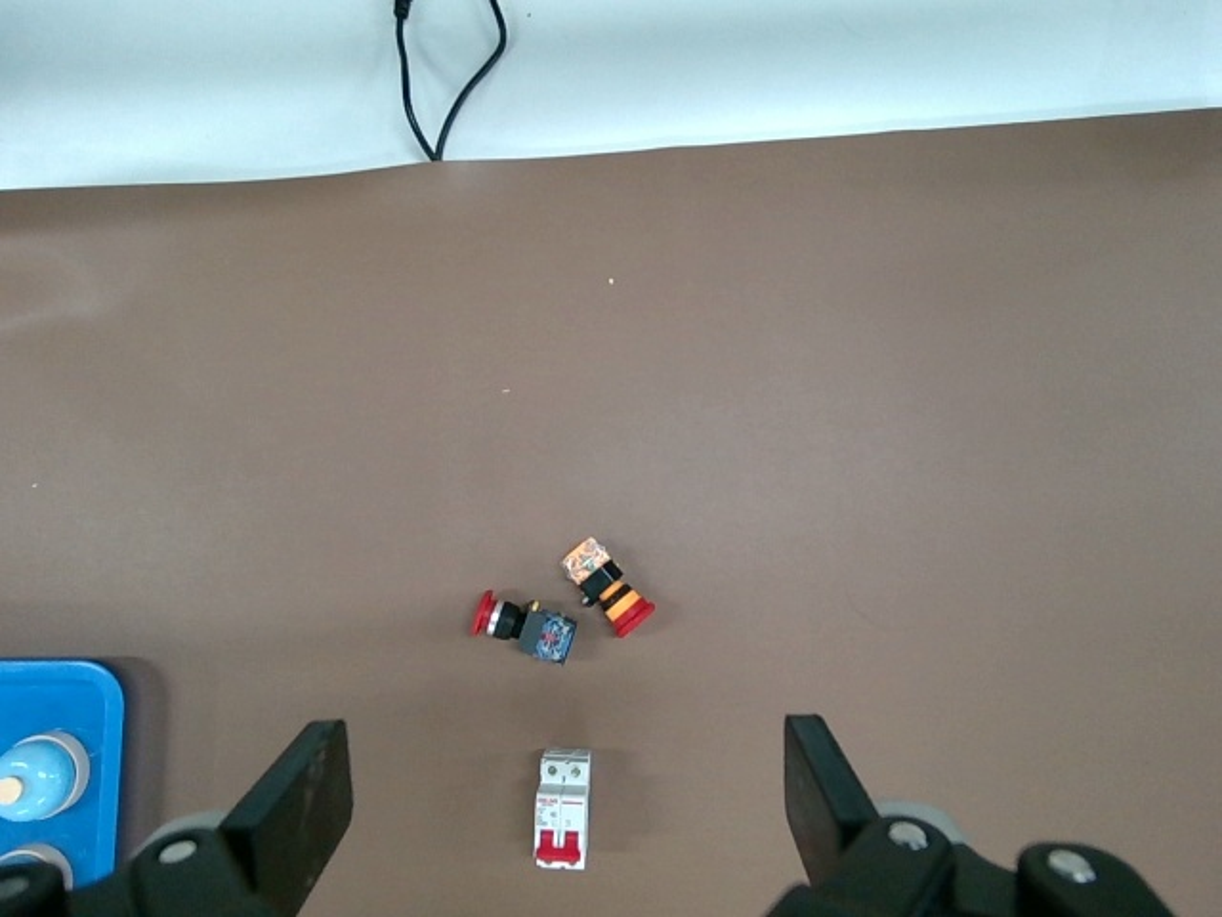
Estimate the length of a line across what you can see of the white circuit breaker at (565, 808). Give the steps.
Real span ≈ 3.6 cm
Edges: (535, 807), (587, 810)
Span in pixels = √((587 − 535)² + (810 − 807)²) = 52 px
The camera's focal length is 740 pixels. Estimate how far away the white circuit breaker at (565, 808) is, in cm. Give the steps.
Distance from the camera = focal length × real span ÷ span in pixels = 740 × 3.6 ÷ 52 = 51.2 cm
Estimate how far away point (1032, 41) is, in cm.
63.5
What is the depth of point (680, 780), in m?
0.582
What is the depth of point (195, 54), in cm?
65.5
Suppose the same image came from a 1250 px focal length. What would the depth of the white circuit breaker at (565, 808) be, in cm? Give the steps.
Distance from the camera = focal length × real span ÷ span in pixels = 1250 × 3.6 ÷ 52 = 86.5 cm
